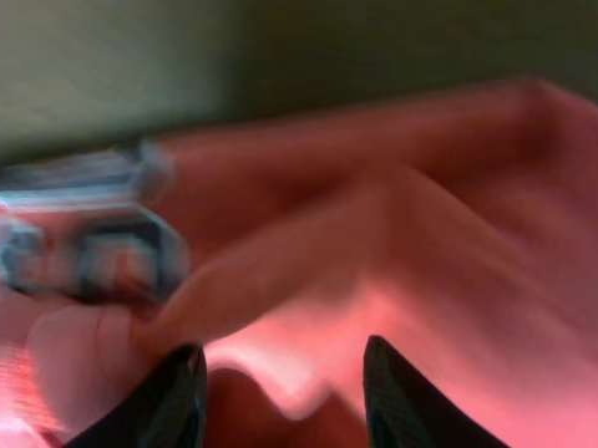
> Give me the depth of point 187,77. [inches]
4.2 in
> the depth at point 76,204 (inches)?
4.3 in
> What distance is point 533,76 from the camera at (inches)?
4.2 in
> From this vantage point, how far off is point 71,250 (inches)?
4.4 in
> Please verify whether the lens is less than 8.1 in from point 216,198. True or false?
True
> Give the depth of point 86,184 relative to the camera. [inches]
4.3 in
